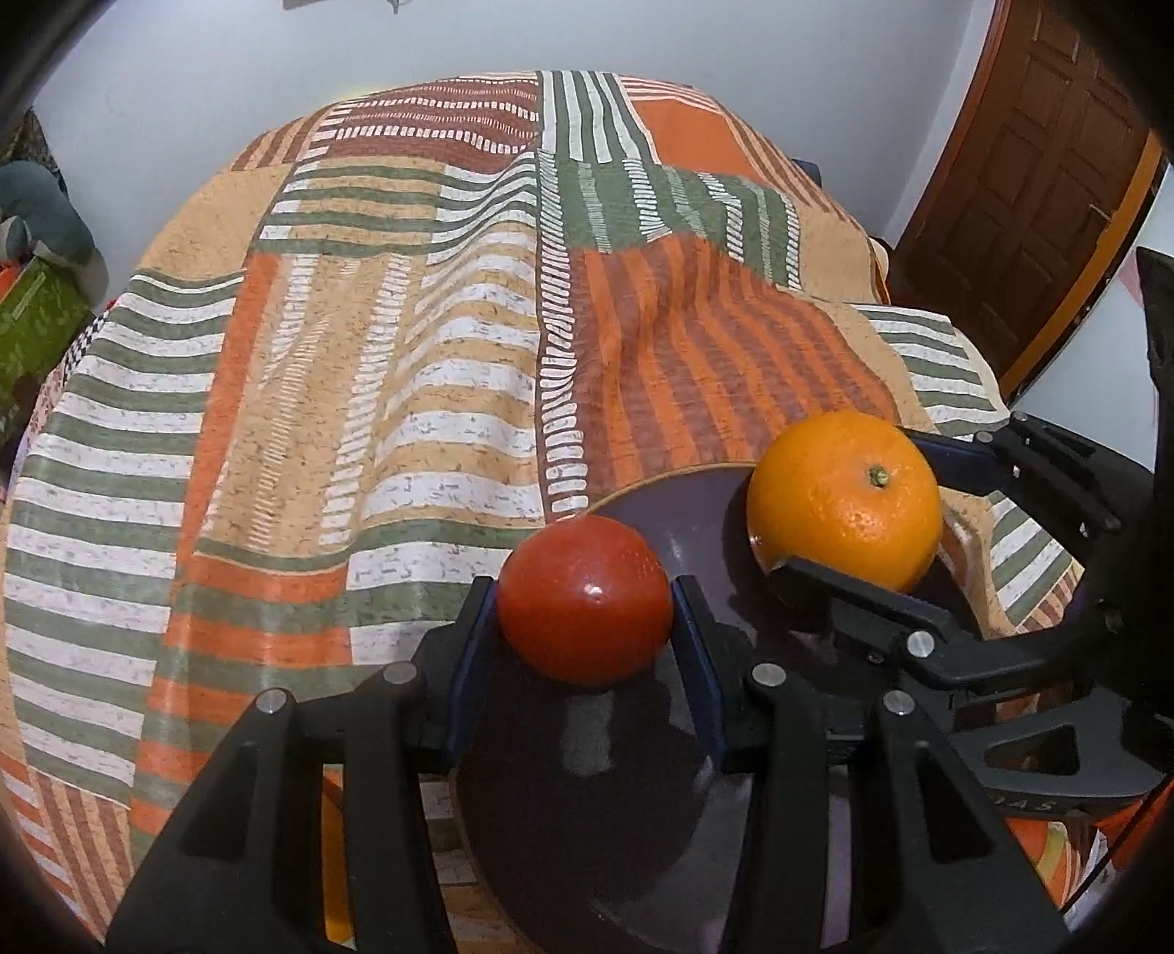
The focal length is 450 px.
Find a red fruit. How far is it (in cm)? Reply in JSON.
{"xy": [585, 599], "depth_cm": 9.3}
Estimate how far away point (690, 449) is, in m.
0.176
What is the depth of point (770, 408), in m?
0.191
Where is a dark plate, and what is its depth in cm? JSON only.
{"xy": [632, 771], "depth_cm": 10.9}
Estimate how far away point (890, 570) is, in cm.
10.5
